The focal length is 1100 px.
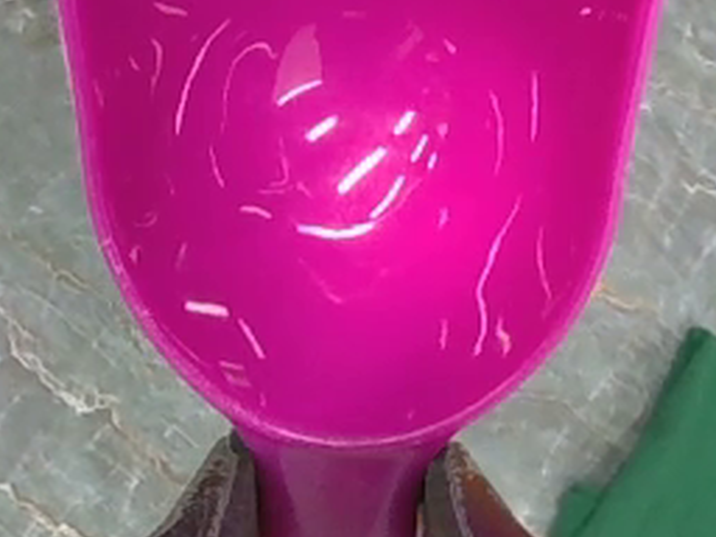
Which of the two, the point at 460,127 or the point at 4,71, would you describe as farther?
the point at 4,71

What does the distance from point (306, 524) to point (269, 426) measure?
18mm

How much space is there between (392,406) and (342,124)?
3.3 cm

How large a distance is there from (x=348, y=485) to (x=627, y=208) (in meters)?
0.357

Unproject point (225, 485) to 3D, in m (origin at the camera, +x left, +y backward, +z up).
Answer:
(0.015, -0.123, -0.025)

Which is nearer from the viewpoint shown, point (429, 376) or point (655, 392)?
point (429, 376)

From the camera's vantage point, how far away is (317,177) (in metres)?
0.121

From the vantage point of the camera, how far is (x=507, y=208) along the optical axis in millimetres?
121

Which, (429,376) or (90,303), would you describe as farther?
(90,303)

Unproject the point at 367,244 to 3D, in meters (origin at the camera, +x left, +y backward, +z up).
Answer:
(-0.001, -0.124, 0.003)

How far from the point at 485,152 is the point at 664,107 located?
15.22 inches

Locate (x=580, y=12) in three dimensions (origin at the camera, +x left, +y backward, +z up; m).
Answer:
(-0.022, -0.110, 0.025)

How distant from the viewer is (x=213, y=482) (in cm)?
12.5

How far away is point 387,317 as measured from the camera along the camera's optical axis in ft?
0.413

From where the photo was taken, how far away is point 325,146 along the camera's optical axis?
0.394 feet

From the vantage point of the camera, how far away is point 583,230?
0.395 feet

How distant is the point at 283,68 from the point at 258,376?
0.116ft

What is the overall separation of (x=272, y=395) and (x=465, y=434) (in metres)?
0.306

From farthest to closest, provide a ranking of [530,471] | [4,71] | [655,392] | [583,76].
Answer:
[655,392] > [530,471] > [4,71] > [583,76]

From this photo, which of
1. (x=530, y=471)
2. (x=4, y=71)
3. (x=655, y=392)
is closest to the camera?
(x=4, y=71)

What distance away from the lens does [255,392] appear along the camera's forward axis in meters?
0.127

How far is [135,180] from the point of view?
0.397 ft

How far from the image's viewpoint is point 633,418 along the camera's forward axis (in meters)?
0.457
